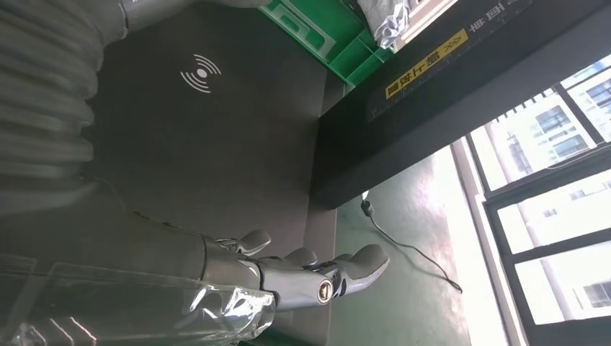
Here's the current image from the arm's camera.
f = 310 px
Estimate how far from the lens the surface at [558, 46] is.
Estimated at 19.9 cm.

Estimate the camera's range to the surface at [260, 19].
Its depth is about 45.6 cm.

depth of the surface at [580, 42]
About 19.6 cm from the camera.

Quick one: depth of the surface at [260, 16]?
Somewhere near 46.1 cm.

